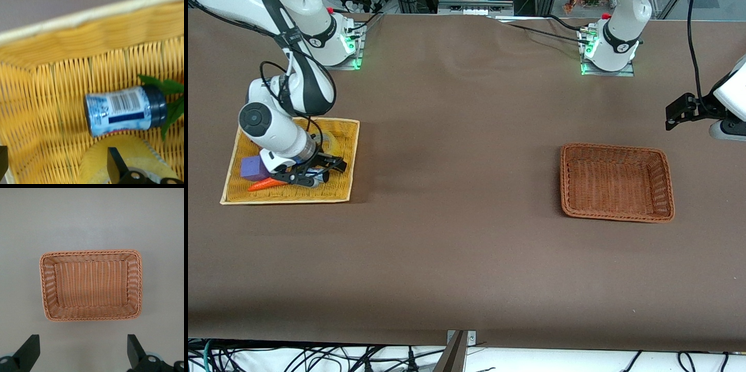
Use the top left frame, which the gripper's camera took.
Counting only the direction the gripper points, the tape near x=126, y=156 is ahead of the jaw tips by 0.3 inches.
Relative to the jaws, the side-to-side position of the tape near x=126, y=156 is 2.7 inches to the right.
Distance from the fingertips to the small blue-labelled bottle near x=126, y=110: 3.0 inches.
